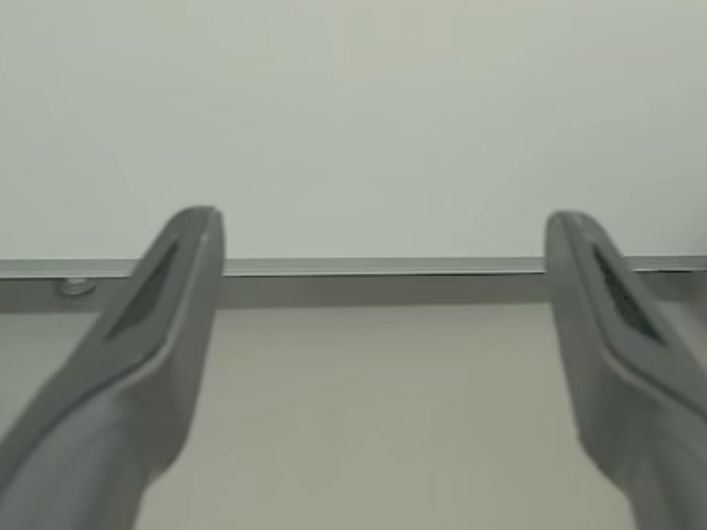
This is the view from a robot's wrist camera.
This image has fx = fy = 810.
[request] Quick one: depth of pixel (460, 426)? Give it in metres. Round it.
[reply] 0.74 metres
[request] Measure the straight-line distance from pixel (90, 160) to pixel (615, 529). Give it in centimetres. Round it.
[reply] 54 centimetres
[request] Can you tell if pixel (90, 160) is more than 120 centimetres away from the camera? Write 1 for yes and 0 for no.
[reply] 0
